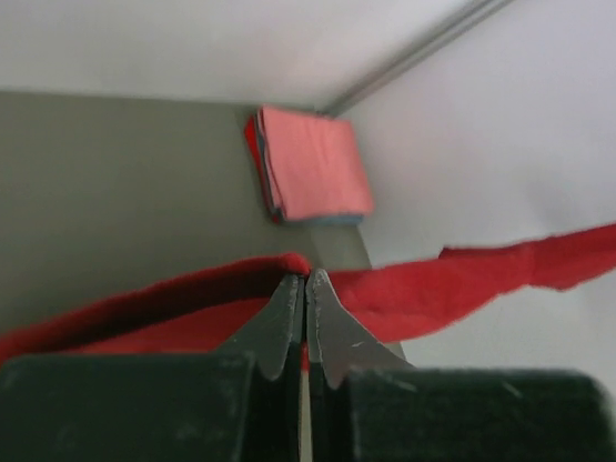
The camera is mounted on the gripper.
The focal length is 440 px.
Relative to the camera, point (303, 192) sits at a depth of 0.796m.
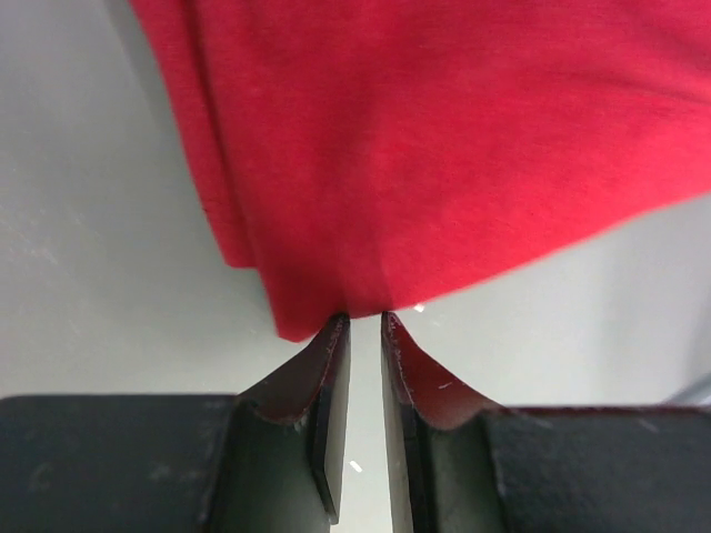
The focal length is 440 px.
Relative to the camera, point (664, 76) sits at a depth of 0.158m.
